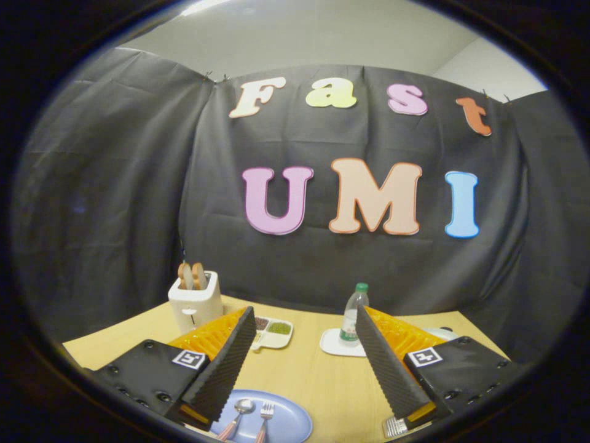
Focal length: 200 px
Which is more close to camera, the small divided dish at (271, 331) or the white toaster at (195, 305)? The white toaster.
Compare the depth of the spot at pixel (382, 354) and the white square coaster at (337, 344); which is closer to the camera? The spot at pixel (382, 354).
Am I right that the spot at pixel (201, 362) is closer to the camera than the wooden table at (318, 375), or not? Yes.
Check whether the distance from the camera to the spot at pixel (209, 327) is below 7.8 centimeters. No.
